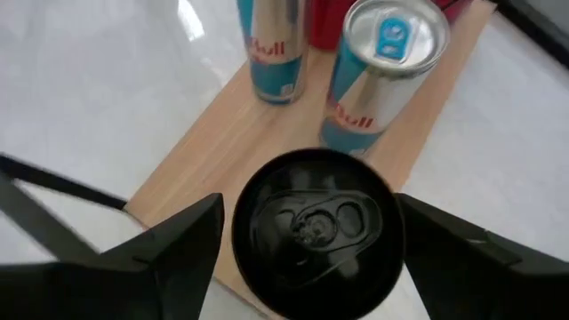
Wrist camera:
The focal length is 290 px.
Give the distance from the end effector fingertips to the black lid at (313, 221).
about 7 millimeters
